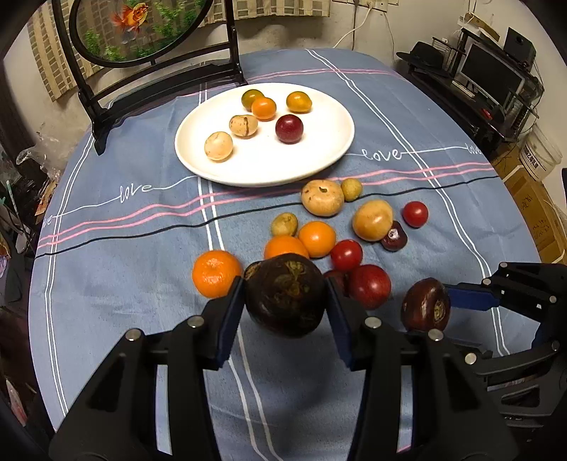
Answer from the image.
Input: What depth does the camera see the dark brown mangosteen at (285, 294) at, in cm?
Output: 10.1
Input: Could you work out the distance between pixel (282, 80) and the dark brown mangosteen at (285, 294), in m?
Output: 0.445
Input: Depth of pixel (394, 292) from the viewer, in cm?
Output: 19.3
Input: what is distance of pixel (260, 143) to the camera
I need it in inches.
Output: 11.4
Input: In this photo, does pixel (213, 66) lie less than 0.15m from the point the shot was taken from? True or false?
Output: false
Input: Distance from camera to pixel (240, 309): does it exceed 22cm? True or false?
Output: false
